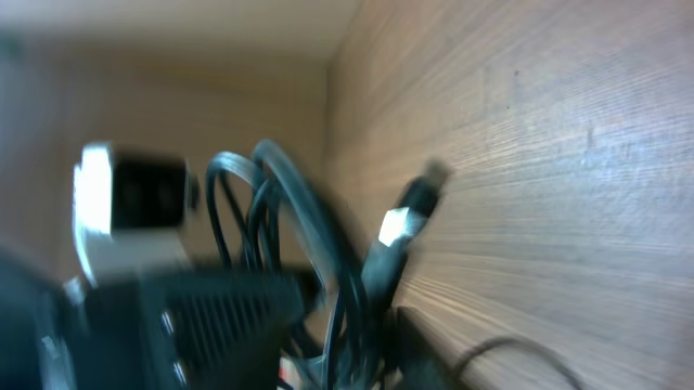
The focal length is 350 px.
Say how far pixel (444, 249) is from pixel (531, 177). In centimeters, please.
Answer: 14.0 cm
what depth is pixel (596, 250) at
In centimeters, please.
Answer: 22.7 cm
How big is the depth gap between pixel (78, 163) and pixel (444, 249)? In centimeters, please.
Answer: 40.7 cm
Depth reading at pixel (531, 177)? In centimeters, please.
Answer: 28.1 cm
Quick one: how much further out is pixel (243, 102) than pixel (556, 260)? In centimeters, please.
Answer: 62.9 cm
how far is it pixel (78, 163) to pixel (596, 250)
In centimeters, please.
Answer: 96.8 cm
